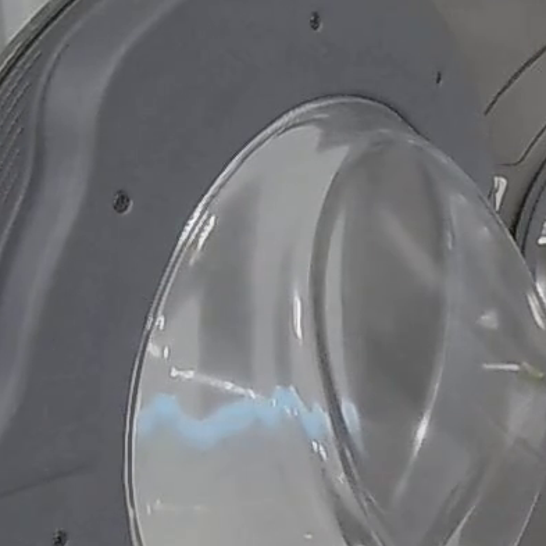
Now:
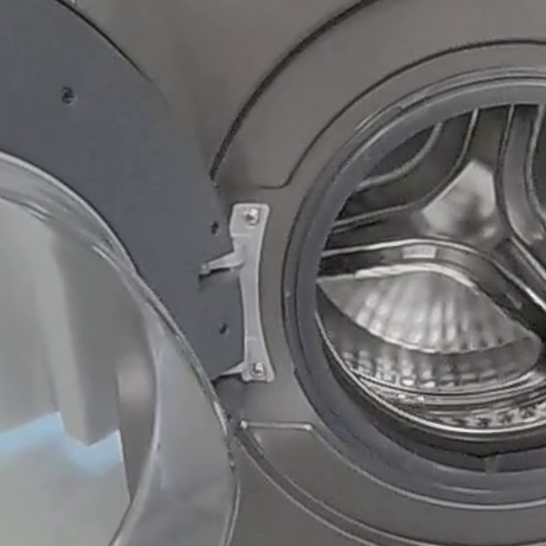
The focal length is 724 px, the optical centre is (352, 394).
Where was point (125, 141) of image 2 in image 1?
[457, 118]
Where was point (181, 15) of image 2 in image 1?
[449, 19]
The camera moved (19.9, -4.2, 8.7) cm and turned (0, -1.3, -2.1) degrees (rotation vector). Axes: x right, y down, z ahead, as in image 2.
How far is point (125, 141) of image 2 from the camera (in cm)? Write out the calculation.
In image 1: (457, 118)
Lens distortion: too large to triangulate
Estimated depth ~ 35.0 cm
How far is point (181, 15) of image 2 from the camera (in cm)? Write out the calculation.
In image 1: (449, 19)
Lens distortion: too large to triangulate
Estimated depth ~ 41.0 cm
